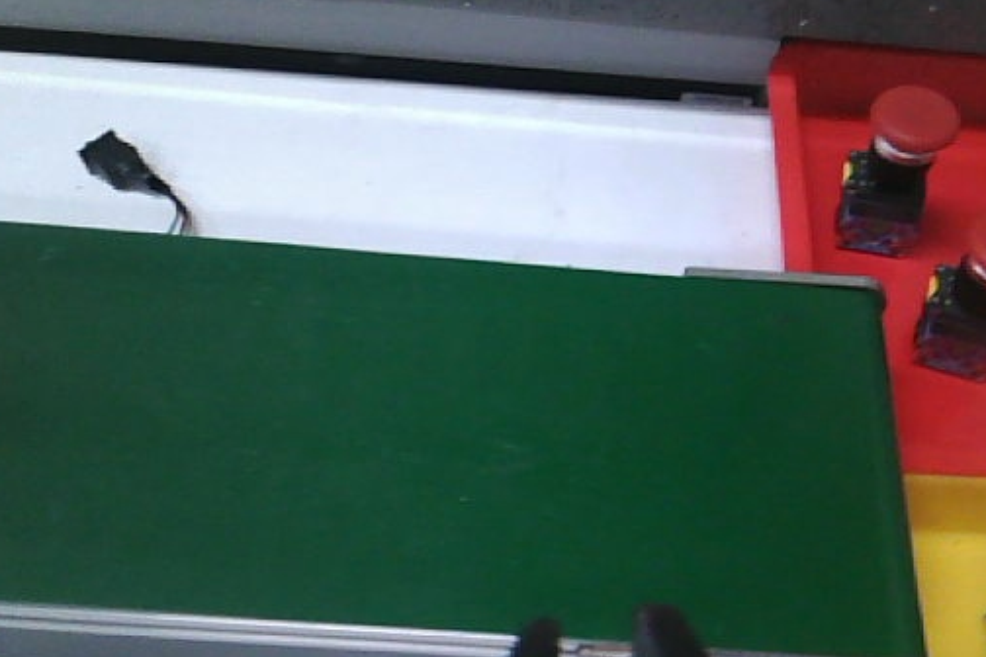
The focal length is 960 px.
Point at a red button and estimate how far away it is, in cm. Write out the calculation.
Location: (916, 120)
Endpoints: (871, 120), (959, 120)
Span in the image = 959 - 871 = 88 px
Real span ~ 3.6 cm
Distance = focal length * real span / span in the image = 960 * 3.6 / 88 = 39.3 cm
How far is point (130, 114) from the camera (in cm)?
49.2
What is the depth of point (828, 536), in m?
0.323
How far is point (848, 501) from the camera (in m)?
0.330
